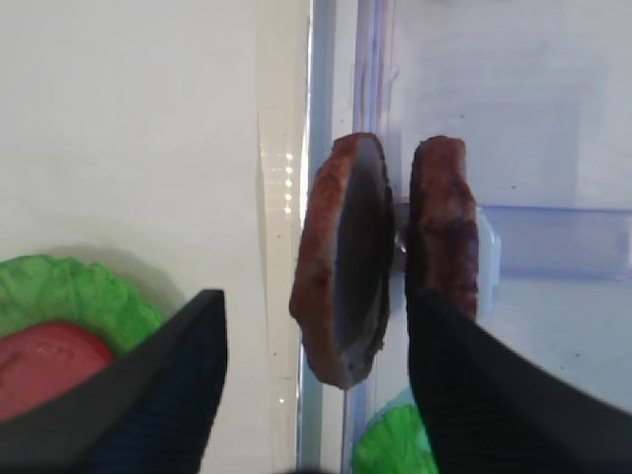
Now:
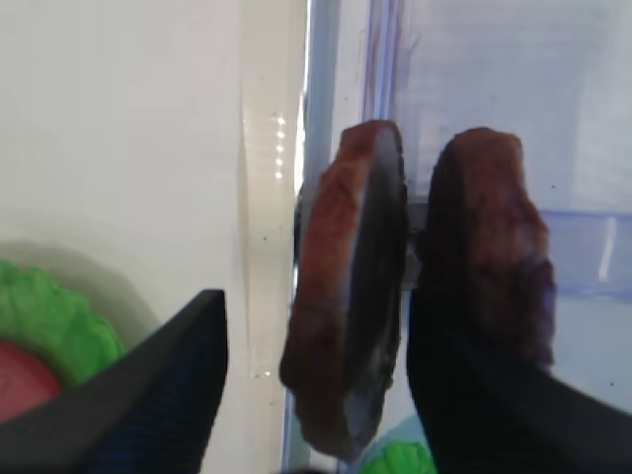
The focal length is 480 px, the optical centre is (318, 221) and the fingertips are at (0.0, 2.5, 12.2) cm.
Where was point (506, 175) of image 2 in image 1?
[448, 165]
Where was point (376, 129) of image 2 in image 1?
[358, 137]
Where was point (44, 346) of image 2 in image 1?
[101, 327]
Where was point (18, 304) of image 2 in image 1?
[81, 293]
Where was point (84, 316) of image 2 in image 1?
[135, 301]
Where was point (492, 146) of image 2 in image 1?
[441, 146]
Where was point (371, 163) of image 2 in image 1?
[353, 160]
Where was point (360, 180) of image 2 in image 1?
[344, 171]
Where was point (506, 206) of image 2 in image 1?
[445, 185]
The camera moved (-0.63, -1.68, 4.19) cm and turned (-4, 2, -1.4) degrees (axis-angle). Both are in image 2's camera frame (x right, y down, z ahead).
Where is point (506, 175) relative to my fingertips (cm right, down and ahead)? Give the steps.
In image 1: (448, 165)
Lens distortion: small
Corrected for the turn = (448, 165) rotated by (4, -2, 1.4) degrees = (433, 134)
Disparity in x = 433 - 506 = -73 px
Pixels from centre = 433 - 318 = 115 px
Depth = (focal length * move right - pixels from centre * move ahead) / disparity = (480 * (-0.63) - 115 * 4.19) / (-73) = (-302.4 - 481.85) / (-73) = -784.25 / (-73) = 10.7 cm
Right of the camera = (x - centre x) * depth / focal length = (506 - 318) * 10.7 / 480 = 4.2 cm
Down from the camera = (y - centre y) * depth / focal length = (175 - 221) * 10.7 / 480 = -1.0 cm
From the fingertips = (right, down, depth) - fingertips = (4.2, -1.0, 10.7) - (0.0, 2.5, 12.2) = (4.2, -3.5, -1.5) cm
Between the fingers? no
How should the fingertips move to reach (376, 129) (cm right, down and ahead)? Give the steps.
In image 1: (358, 137)
Lens distortion: small
Corrected for the turn = (358, 137) rotated by (4, -2, 1.4) degrees = (344, 103)
Disparity in x = 344 - 376 = -32 px
Pixels from centre = 344 - 318 = 26 px
Depth = (focal length * move right - pixels from centre * move ahead) / disparity = (480 * (-0.63) - 26 * 4.19) / (-32) = (-302.4 - 108.94) / (-32) = -411.34 / (-32) = 12.9 cm
Right of the camera = (x - centre x) * depth / focal length = (376 - 318) * 12.9 / 480 = 1.6 cm
Down from the camera = (y - centre y) * depth / focal length = (129 - 221) * 12.9 / 480 = -2.5 cm
From the fingertips = (right, down, depth) - fingertips = (1.6, -2.5, 12.9) - (0.0, 2.5, 12.2) = (1.6, -5.0, 0.7) cm
Between the fingers? no
